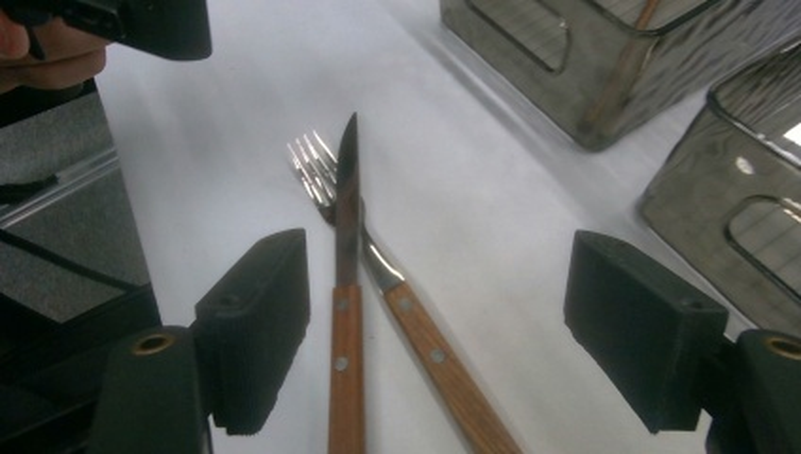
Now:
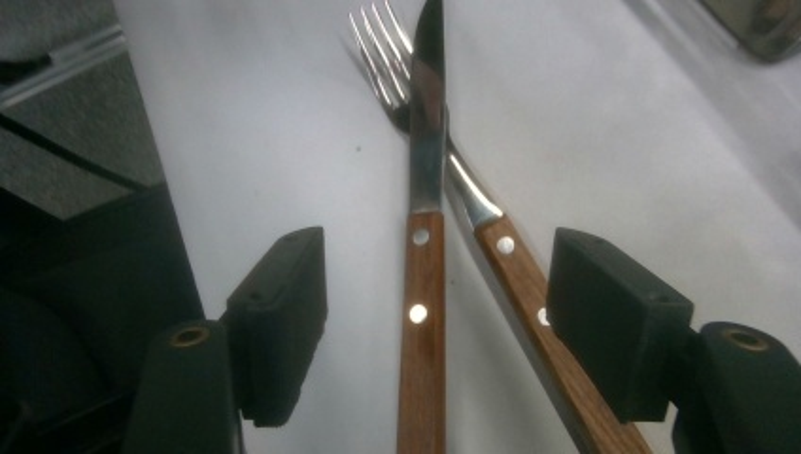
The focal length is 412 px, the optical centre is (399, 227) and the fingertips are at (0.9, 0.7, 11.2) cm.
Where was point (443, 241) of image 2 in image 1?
[360, 306]
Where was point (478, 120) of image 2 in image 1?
[388, 208]
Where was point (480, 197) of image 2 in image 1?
[387, 267]
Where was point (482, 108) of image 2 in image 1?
[391, 200]
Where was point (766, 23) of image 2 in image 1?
[586, 125]
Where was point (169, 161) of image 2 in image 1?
[153, 260]
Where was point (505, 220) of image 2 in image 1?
[404, 283]
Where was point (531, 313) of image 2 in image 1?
[426, 354]
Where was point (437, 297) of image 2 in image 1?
[355, 349]
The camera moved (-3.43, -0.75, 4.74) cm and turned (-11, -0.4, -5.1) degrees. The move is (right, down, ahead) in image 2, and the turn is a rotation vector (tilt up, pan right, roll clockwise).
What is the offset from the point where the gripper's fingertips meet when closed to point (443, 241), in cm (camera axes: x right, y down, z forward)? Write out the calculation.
Match in image 1: (360, 306)
Lens distortion: small
Corrected for the turn = (360, 306) rotated by (11, 0.4, 5.1) degrees = (360, 222)
Disparity in x = 360 - 443 = -83 px
Pixels from centre = 360 - 399 = -39 px
Depth = (focal length × move right - pixels from centre × move ahead) / disparity = (412 × (-3.43) - (-39) × 4.74) / (-83) = (-1413.16 - (-184.86)) / (-83) = -1228.3 / (-83) = 14.8 cm
Right of the camera = (x - centre x) × depth / focal length = (443 - 399) × 14.8 / 412 = 1.6 cm
Down from the camera = (y - centre y) × depth / focal length = (241 - 227) × 14.8 / 412 = 0.5 cm
From the fingertips = (right, down, depth) - fingertips = (1.6, 0.5, 14.8) - (0.9, 0.7, 11.2) = (0.7, -0.2, 3.6) cm
Between the fingers? no
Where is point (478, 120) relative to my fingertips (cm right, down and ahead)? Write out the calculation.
Match in image 1: (388, 208)
Lens distortion: small
Corrected for the turn = (388, 208) rotated by (11, 0.4, 5.1) degrees = (396, 126)
Disparity in x = 396 - 478 = -82 px
Pixels from centre = 396 - 399 = -3 px
Depth = (focal length × move right - pixels from centre × move ahead) / disparity = (412 × (-3.43) - (-3) × 4.74) / (-82) = (-1413.16 - (-14.22)) / (-82) = -1398.94 / (-82) = 17.1 cm
Right of the camera = (x - centre x) × depth / focal length = (478 - 399) × 17.1 / 412 = 3.3 cm
Down from the camera = (y - centre y) × depth / focal length = (120 - 227) × 17.1 / 412 = -4.4 cm
From the fingertips = (right, down, depth) - fingertips = (3.3, -4.4, 17.1) - (0.9, 0.7, 11.2) = (2.4, -5.1, 5.9) cm
Between the fingers? no
